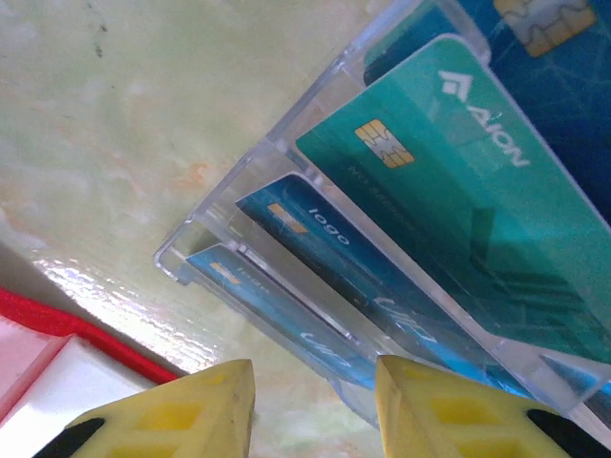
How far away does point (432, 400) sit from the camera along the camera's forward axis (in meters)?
0.07

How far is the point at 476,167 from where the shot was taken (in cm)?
6.2

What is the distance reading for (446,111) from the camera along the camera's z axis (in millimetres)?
57

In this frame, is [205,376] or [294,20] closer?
[205,376]

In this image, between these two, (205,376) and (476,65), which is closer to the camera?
(476,65)

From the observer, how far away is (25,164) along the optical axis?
0.416 feet

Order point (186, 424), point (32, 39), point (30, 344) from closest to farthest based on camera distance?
point (186, 424)
point (32, 39)
point (30, 344)

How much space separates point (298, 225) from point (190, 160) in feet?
0.21

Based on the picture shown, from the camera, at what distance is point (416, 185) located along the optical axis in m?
0.07

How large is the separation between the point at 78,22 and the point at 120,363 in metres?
0.12

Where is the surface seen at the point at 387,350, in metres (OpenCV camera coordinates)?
(0.026, 0.040, 0.122)

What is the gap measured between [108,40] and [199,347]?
4.64 inches

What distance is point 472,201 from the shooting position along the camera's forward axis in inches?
2.73

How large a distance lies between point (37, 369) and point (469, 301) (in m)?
0.16

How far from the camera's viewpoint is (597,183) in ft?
0.20

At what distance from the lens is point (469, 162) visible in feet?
0.20

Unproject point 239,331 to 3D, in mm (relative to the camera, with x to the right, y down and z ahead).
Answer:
(-29, 42, 154)

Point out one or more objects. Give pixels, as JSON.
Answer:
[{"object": "clear plastic rack", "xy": [221, 229]}]
